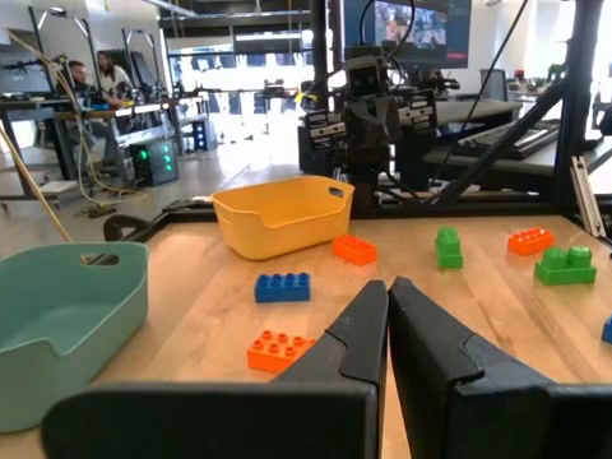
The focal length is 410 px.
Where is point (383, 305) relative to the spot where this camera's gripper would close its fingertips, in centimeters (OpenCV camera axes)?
(-0.5, -0.4, -2.1)

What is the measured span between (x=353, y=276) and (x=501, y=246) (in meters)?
0.238

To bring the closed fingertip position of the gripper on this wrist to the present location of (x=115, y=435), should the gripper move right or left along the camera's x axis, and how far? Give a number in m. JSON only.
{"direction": "left", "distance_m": 0.038}

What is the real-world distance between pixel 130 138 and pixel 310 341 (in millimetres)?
4900

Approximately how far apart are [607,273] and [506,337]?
0.218 m

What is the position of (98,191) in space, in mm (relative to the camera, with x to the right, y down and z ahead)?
(-2134, -390, 4523)

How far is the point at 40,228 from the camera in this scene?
3.568 metres

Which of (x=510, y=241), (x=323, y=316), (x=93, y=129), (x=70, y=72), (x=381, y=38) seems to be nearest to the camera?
(x=323, y=316)

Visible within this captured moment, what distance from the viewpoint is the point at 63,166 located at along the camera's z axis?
180.38 inches

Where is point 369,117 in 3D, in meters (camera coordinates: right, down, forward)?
(0.084, -0.147, 0.541)

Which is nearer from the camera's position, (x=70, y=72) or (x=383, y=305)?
(x=383, y=305)

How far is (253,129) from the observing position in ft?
17.848

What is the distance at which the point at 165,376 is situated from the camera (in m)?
0.374

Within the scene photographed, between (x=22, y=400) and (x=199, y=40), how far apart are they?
17.654ft

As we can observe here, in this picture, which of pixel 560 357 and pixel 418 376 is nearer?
pixel 418 376

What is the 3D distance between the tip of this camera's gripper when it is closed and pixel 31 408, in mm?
323

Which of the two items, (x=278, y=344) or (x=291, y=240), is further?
(x=291, y=240)

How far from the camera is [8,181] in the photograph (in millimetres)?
5105

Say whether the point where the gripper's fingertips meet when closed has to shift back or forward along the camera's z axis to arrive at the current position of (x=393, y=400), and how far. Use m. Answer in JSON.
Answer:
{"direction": "forward", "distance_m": 0.212}

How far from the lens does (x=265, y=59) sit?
4.995 m

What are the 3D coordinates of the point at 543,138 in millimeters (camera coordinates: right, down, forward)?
(554, -213, 909)

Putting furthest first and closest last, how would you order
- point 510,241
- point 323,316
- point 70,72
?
point 70,72 > point 510,241 > point 323,316

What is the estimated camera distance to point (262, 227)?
571 millimetres

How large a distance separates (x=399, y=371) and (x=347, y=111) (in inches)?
20.04

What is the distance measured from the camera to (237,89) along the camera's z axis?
515.0cm

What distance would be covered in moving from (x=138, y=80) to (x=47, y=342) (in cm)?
515.6

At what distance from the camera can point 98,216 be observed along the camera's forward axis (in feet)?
12.307
